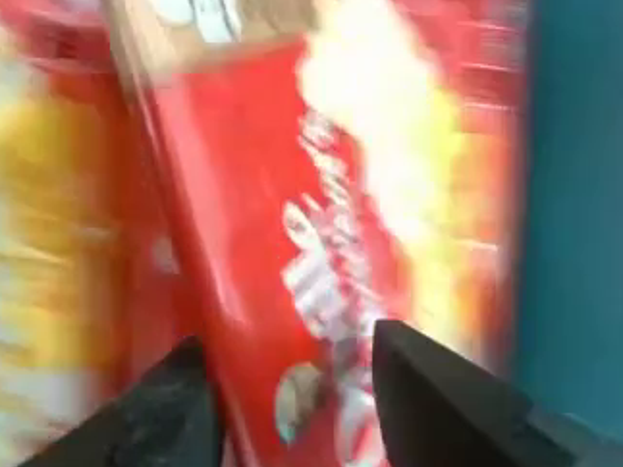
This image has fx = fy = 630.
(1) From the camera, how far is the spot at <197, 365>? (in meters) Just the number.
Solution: 0.084
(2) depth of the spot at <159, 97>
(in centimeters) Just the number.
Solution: 8.4
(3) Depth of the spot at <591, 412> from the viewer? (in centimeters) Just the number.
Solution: 18.2
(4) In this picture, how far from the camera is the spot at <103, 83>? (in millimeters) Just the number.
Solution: 136
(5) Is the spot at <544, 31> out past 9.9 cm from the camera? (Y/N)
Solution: Y
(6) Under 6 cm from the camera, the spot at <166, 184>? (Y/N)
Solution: N
